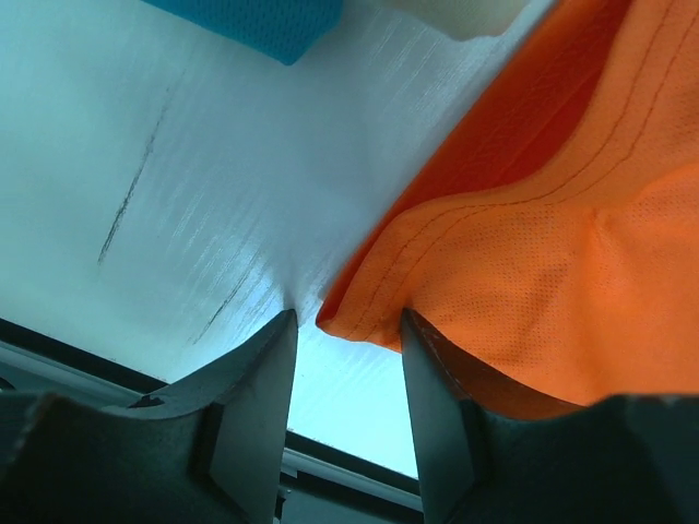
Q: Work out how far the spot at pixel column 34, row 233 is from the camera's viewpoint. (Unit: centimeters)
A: Roughly 12.8 centimeters.
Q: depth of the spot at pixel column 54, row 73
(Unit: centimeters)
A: Roughly 10.2 centimeters.
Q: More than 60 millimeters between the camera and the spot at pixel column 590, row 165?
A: Yep.
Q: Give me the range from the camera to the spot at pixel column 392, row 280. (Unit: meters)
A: Roughly 0.133 meters.
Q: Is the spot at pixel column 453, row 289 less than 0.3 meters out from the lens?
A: Yep.
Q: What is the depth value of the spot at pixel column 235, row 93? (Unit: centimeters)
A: Roughly 10.5 centimeters.
